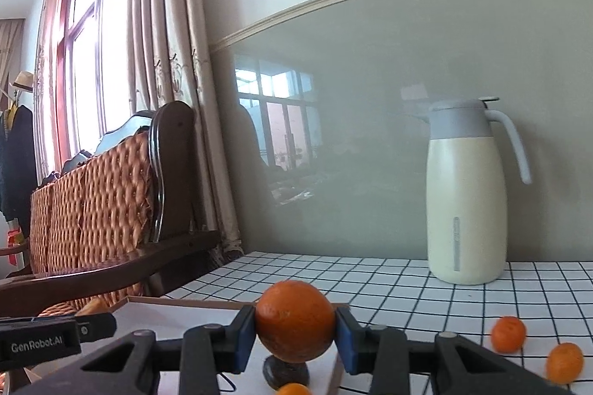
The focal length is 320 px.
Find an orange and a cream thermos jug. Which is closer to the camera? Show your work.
Orange: pixel (294, 317), depth ≈ 12.2 cm
Cream thermos jug: pixel (464, 181), depth ≈ 39.9 cm
Comparison: 12.2 < 39.9
Answer: orange
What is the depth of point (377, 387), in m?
0.06
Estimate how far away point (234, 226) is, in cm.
80.3
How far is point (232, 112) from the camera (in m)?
0.75
